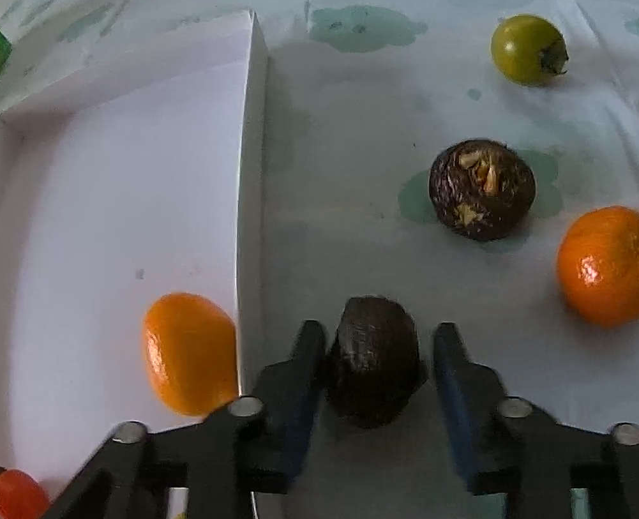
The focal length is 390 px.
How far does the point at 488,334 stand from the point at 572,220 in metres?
0.06

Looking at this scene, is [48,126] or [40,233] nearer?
[40,233]

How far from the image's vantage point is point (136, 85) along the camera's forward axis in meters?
0.20

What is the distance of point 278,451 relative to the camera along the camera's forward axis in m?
0.07

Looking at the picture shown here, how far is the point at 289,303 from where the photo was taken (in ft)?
0.48

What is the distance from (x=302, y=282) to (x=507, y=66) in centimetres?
13.1

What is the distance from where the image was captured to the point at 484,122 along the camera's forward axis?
0.15 metres

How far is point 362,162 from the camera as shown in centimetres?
15.9

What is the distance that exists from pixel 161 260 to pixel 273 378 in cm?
8.9

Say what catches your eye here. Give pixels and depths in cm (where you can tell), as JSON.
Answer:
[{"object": "dark wrinkled fruit", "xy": [373, 360], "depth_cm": 10.3}, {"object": "green tomato", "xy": [529, 49], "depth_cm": 13.4}, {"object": "white tray", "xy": [250, 193]}, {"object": "red cherry tomato", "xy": [17, 499]}]

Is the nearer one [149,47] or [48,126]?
[149,47]

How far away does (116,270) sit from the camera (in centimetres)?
16.2

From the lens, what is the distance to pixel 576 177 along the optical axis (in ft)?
0.45

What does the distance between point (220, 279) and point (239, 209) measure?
1.46 inches

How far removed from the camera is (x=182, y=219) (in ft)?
0.54

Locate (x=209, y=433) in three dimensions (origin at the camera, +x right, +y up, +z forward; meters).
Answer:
(-0.024, -0.036, 0.074)

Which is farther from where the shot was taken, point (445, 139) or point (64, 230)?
point (64, 230)

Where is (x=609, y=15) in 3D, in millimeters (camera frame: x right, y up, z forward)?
(184, 158, 165)
